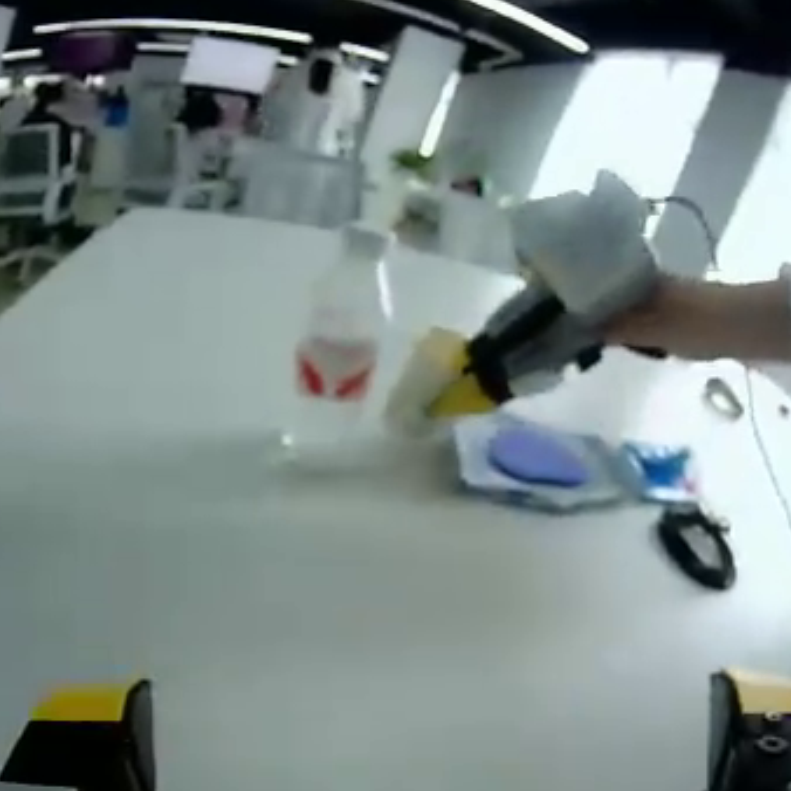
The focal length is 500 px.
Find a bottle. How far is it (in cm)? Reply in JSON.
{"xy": [335, 359], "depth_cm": 30.7}
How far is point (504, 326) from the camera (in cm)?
32.8
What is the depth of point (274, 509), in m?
0.318
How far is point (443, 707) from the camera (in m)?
0.241
